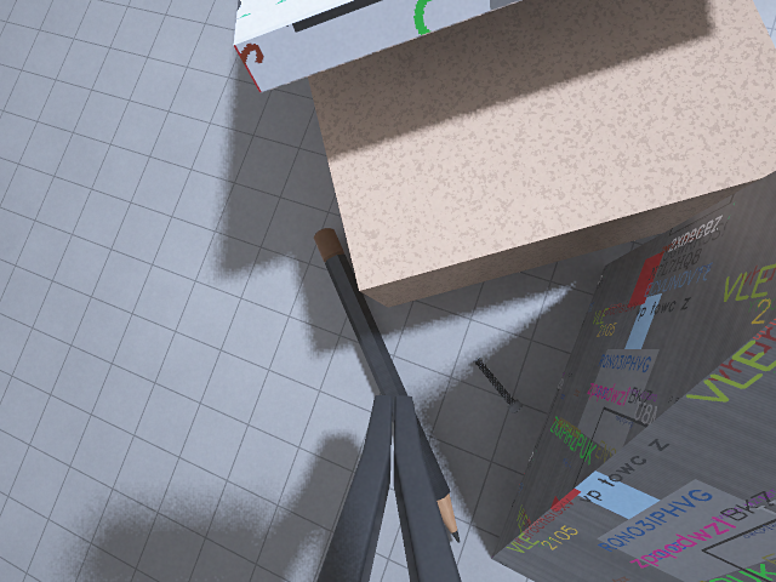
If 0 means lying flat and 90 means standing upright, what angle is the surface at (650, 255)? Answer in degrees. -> approximately 90 deg
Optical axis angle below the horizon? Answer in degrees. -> approximately 78 deg
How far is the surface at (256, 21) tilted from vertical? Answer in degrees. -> approximately 66 deg
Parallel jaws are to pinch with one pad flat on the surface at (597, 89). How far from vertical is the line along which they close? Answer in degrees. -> approximately 0 deg
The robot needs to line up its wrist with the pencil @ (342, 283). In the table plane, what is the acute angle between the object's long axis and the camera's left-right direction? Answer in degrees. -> approximately 65 deg
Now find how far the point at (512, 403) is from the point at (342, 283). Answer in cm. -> approximately 7.5 cm
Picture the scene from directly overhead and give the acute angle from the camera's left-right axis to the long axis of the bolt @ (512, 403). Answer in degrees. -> approximately 52 deg
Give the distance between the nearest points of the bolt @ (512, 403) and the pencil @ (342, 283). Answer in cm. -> approximately 2.7 cm
